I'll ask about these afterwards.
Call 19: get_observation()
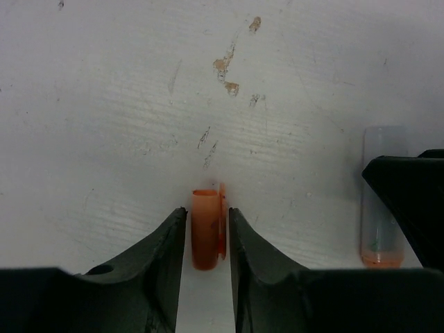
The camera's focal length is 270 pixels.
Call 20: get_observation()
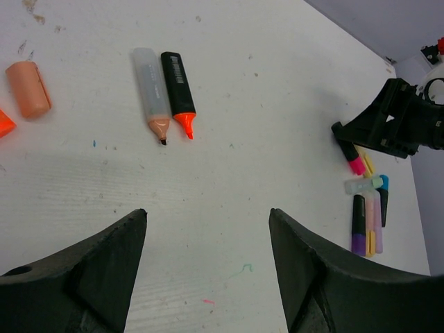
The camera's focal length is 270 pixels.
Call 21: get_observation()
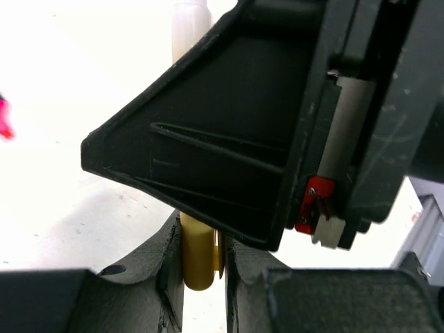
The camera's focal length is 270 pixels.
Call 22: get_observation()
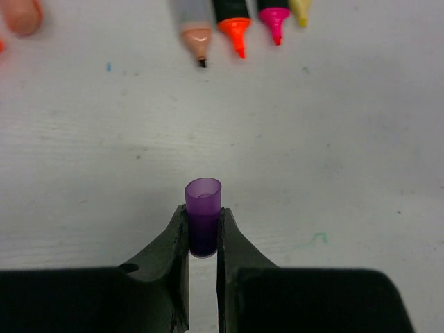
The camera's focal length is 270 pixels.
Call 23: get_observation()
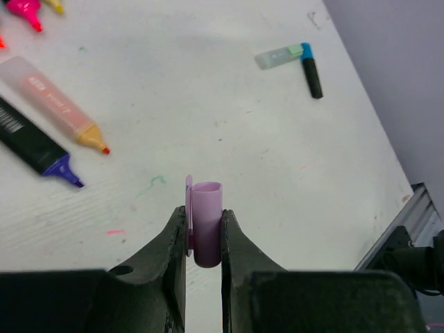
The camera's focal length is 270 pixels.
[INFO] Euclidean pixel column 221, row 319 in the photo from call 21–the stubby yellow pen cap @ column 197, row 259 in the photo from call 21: 194 millimetres
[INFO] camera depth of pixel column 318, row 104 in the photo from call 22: 239 millimetres
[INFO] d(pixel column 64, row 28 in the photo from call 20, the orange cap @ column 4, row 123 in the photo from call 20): 109 millimetres
